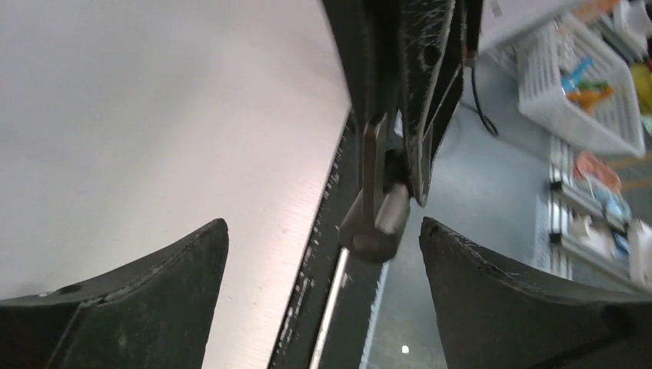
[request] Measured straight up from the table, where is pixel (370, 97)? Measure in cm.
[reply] 29.5
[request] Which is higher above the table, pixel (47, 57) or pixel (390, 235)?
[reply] pixel (390, 235)
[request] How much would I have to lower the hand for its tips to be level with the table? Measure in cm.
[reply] 28.1
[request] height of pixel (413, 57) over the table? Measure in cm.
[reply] 32.0
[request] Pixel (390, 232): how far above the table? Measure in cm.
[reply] 29.3
